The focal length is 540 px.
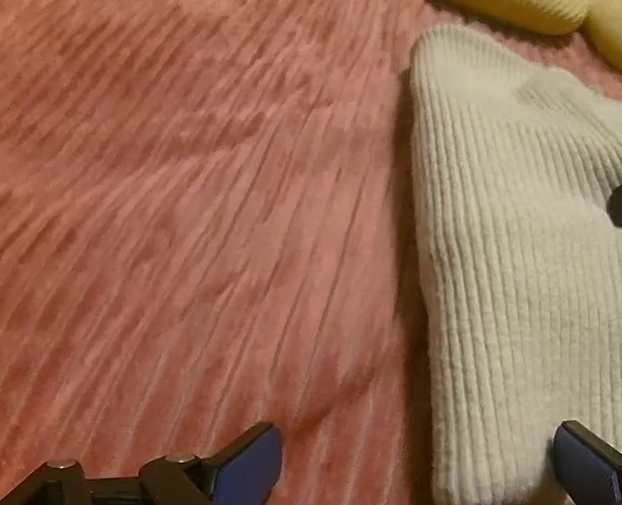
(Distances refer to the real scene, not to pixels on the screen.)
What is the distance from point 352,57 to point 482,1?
0.494ft

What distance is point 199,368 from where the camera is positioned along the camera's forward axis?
18.0 centimetres

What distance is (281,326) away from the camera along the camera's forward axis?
7.75 inches

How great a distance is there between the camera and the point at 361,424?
0.176m

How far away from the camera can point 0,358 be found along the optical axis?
17.5 centimetres

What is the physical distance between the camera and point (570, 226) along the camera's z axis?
0.577ft

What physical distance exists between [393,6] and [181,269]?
0.296m

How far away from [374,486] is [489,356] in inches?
2.27

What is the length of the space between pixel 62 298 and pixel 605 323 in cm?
19.7

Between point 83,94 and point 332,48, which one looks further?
point 332,48

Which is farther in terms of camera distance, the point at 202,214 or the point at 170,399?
the point at 202,214

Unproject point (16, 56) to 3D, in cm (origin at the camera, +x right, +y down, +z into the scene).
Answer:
(-20.0, -13.0, 30.6)

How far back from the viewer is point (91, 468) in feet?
0.488

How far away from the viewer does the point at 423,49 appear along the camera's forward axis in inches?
10.17

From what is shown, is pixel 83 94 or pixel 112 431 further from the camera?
pixel 83 94

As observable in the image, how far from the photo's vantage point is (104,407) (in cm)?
16.5

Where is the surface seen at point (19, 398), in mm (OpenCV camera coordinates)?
(-104, 47, 166)

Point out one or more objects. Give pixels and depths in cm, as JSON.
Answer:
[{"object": "pink bedspread", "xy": [123, 146], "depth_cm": 26.3}, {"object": "white ribbed knit garment", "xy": [543, 271], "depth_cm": 16.1}]
